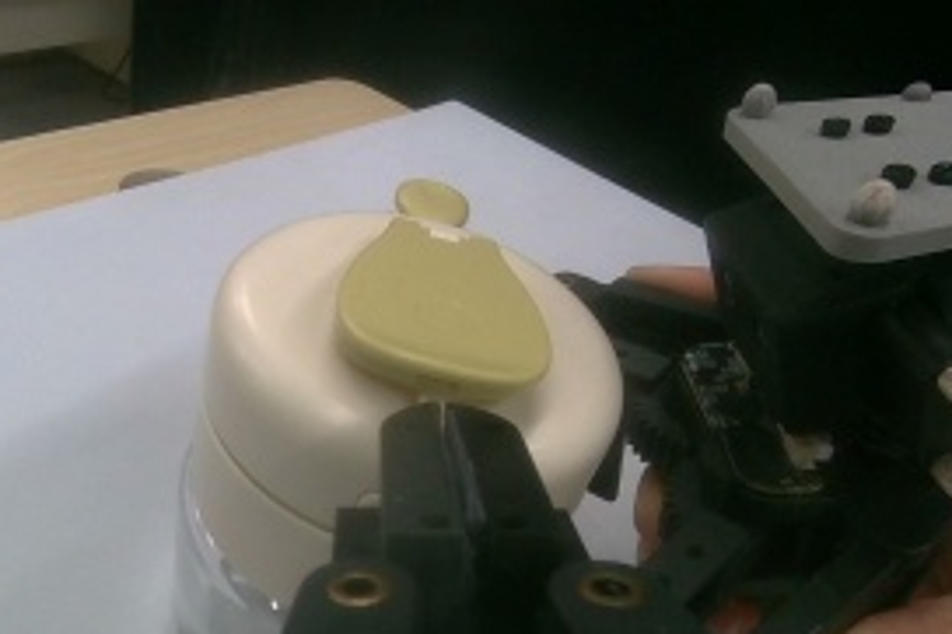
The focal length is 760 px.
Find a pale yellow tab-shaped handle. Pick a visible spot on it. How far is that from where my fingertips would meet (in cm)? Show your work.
Where the fingertips would meet: at (432, 471), depth ≈ 11.4 cm
Pale yellow tab-shaped handle: at (442, 331), depth ≈ 10.2 cm
Ahead = object depth - fingertip depth = 10.2 - 11.4 = -1.2 cm
Right of the fingertips ≈ 0.0 cm
Down from the fingertips ≈ -2.0 cm
Total distance = √(ahead² + right² + down²) = √((-1.2)² + 0.0² + (-2.0)²) = 2.3 cm
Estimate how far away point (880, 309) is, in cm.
11.5
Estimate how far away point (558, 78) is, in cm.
68.9
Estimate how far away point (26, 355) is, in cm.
27.3
